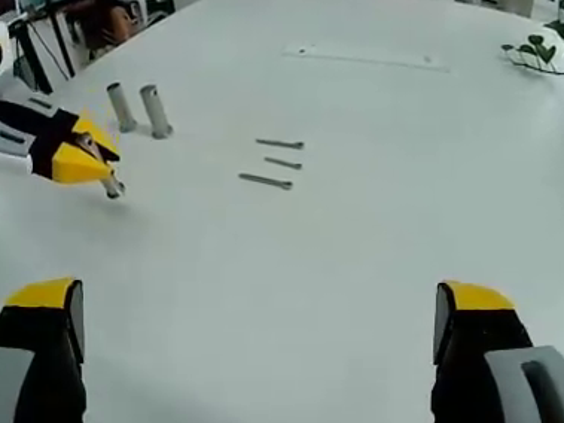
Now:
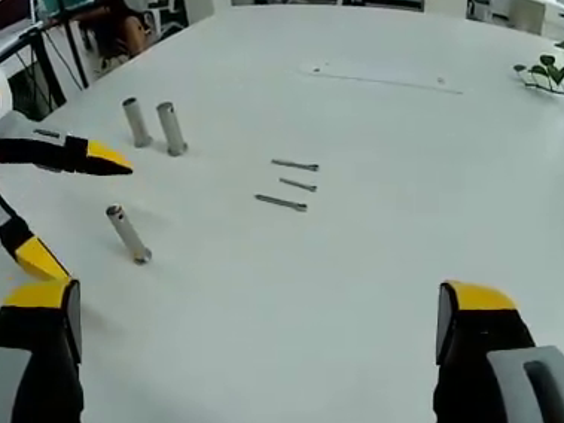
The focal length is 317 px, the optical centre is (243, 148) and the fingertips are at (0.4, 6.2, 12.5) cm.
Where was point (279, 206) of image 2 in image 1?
[264, 184]
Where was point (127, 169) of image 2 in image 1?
[114, 154]
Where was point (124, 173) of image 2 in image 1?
[111, 160]
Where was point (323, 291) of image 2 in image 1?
[311, 271]
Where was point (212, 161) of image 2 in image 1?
[197, 142]
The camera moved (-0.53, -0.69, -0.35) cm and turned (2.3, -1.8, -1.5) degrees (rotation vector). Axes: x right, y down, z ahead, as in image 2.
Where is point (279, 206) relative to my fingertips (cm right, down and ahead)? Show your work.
In image 1: (264, 184)
Lens distortion: small
Without the rotation = (264, 184) rotated by (-2.3, 1.8, 1.5) degrees = (273, 198)
Parallax in y = 198 − 206 = -8 px, too small to triangulate
Depth ≈ 29.2 cm
Right of the camera = (x − centre x) × depth / focal length = (279 − 243) × 29.2 / 317 = 3.3 cm
Down from the camera = (y − centre y) × depth / focal length = (206 − 148) × 29.2 / 317 = 5.3 cm
From the fingertips = (right, down, depth) − fingertips = (3.3, 5.3, 29.2) − (0.4, 6.2, 12.5) = (2.9, -0.9, 16.7) cm
Between the fingers? no
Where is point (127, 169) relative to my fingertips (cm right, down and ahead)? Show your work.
In image 1: (114, 154)
Lens distortion: small
Without the rotation = (114, 154) rotated by (-2.3, 1.8, 1.5) degrees = (125, 163)
Parallax in y = 163 − 169 = -6 px, too small to triangulate
Depth ≈ 28.0 cm
Right of the camera ≈ -10.8 cm
Down from the camera ≈ 1.9 cm
From the fingertips = (right, down, depth) − fingertips = (-10.8, 1.9, 28.0) − (0.4, 6.2, 12.5) = (-11.2, -4.3, 15.5) cm
Between the fingers? no
